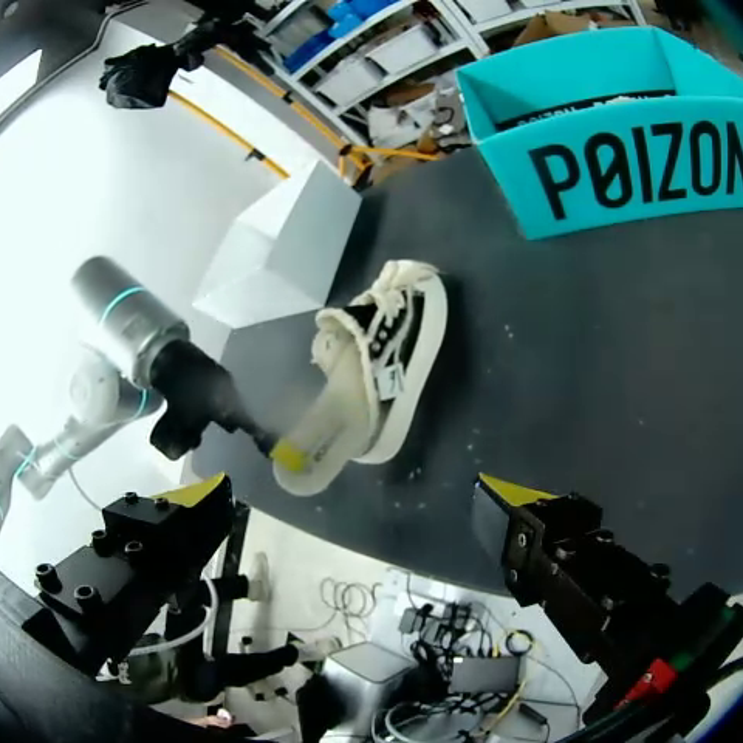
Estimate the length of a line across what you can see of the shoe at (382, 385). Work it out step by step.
True size ~ 12.0 cm
Edge pixels: (319, 367), (420, 396)
Size in the image = sqrt((420 - 319)**2 + (396 - 367)**2) = 105 px
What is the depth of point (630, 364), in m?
0.222
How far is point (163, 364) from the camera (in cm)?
29.9
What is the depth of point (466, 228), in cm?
42.5
